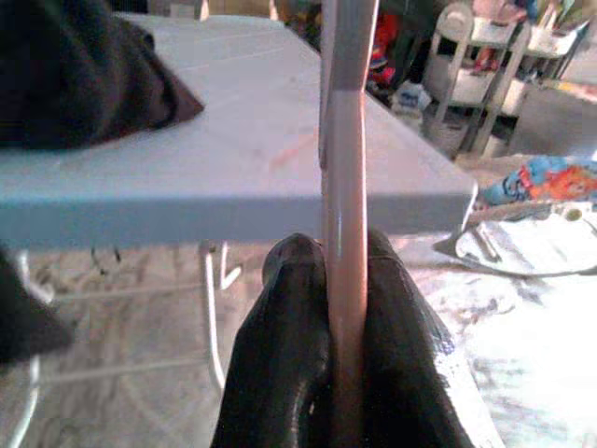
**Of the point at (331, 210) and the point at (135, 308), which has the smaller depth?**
the point at (331, 210)

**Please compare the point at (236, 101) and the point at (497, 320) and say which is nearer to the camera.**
the point at (236, 101)

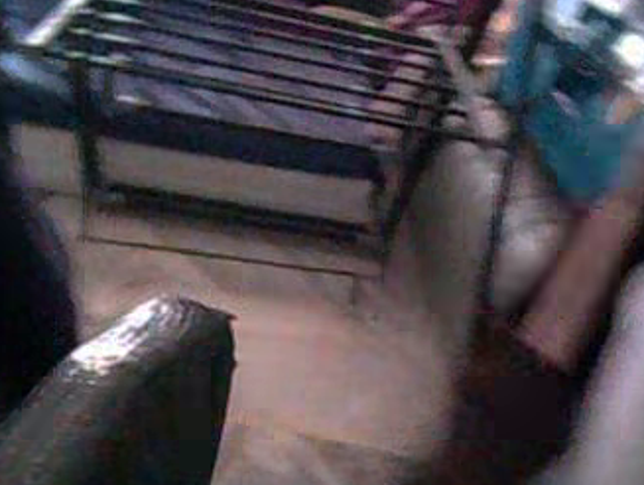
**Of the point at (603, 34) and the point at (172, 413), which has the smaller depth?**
the point at (172, 413)

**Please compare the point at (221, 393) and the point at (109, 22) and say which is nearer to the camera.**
the point at (221, 393)

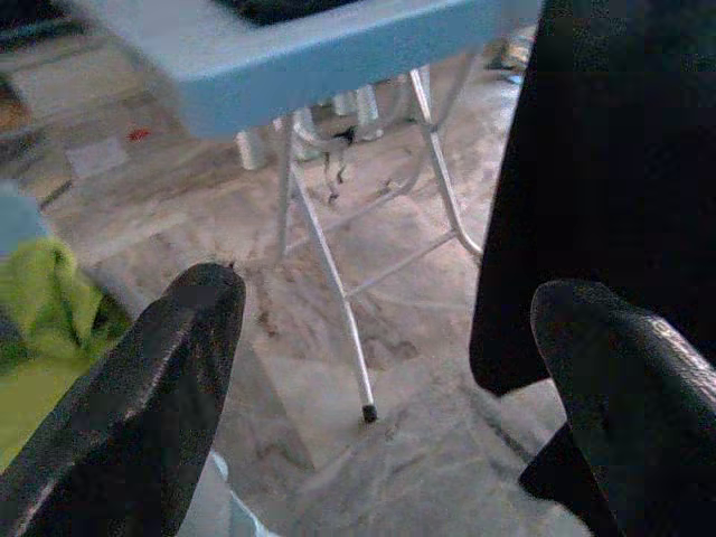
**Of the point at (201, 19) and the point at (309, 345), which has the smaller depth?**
the point at (201, 19)

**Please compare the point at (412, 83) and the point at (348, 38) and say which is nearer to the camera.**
the point at (348, 38)

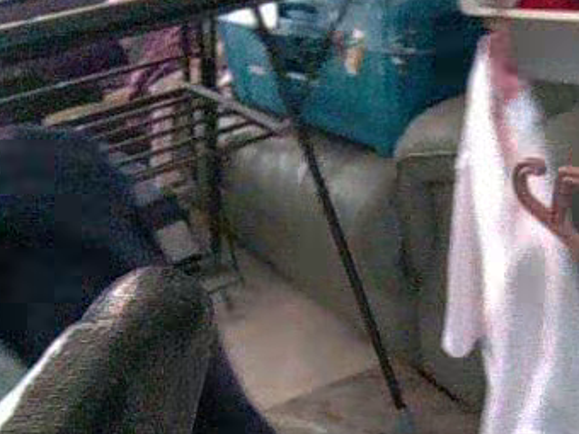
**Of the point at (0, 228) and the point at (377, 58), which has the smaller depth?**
the point at (0, 228)

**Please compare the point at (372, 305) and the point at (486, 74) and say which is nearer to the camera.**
the point at (486, 74)

